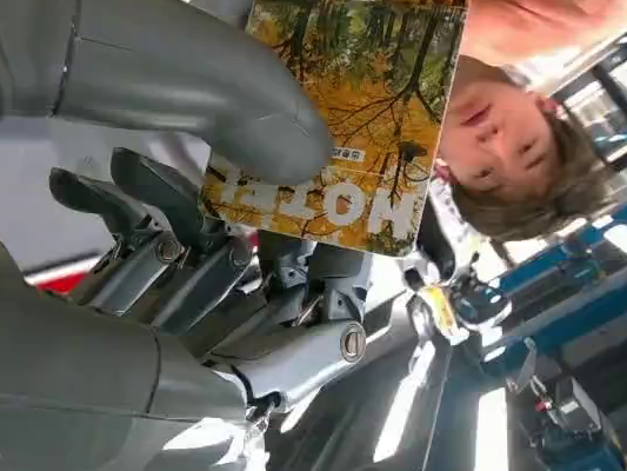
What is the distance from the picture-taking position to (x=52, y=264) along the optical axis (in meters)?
2.076

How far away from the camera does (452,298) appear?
177.3cm

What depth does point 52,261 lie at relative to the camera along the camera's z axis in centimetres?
207.0

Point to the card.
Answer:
(355, 94)

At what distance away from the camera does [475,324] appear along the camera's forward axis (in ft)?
5.722
